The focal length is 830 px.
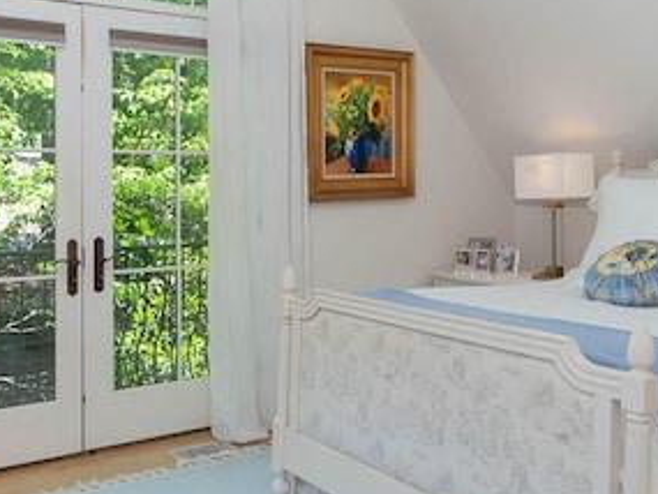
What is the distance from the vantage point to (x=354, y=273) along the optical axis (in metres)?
4.56

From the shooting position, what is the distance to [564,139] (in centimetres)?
449

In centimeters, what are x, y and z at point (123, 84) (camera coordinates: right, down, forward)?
(-95, -76, 386)

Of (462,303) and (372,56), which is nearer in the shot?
(462,303)

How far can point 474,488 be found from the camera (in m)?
2.28

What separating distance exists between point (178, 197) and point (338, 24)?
4.20 feet

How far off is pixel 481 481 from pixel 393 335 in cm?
54

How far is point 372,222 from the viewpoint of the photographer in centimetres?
459

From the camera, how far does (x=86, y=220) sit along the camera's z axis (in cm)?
378

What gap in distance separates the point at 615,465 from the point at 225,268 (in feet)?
8.03

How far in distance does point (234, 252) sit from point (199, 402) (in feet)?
2.62

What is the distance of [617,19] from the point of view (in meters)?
3.62

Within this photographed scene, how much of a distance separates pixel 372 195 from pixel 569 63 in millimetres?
1257

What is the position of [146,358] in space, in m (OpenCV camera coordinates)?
(-0.86, 0.52, 4.04)

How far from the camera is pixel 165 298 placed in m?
4.08

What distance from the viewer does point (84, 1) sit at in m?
3.70

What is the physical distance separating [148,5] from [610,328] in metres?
2.59

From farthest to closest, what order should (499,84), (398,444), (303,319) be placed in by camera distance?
(499,84) → (303,319) → (398,444)

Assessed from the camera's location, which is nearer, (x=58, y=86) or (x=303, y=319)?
(x=303, y=319)

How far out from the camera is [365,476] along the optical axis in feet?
8.80

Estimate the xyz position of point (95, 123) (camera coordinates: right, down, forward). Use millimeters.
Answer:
(-1046, -564, 3767)

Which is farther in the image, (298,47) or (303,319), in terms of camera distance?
(298,47)

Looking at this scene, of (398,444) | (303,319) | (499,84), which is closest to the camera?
(398,444)
